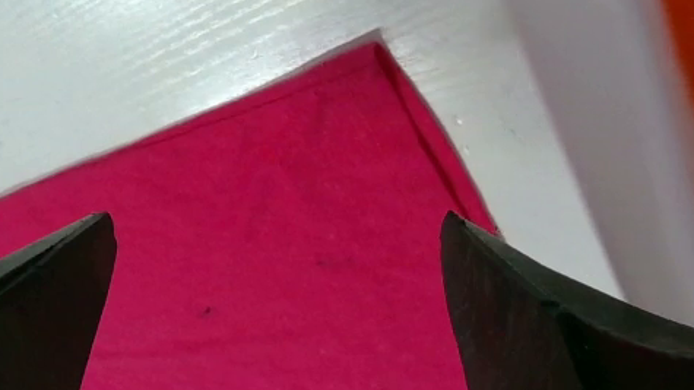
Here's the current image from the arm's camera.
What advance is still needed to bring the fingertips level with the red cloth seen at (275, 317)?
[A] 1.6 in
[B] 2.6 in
[A]
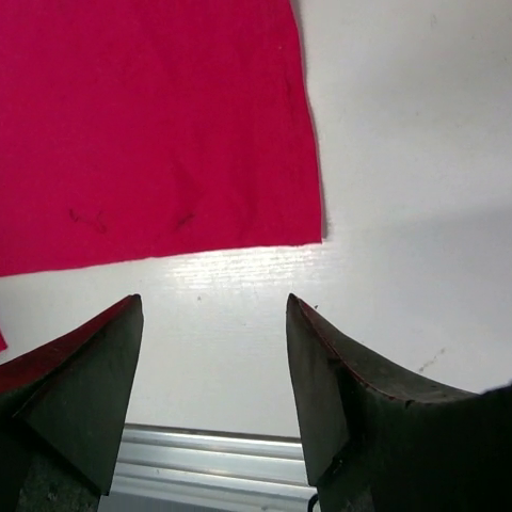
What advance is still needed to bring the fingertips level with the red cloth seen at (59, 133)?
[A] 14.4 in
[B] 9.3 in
[B]
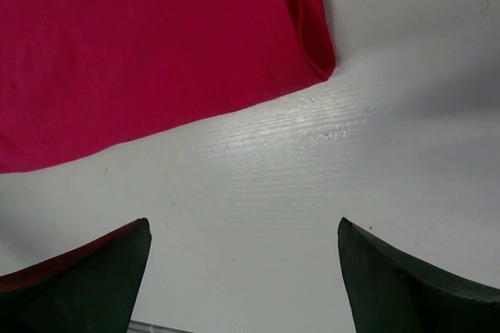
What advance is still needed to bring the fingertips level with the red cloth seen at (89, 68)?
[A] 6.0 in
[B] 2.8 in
[A]
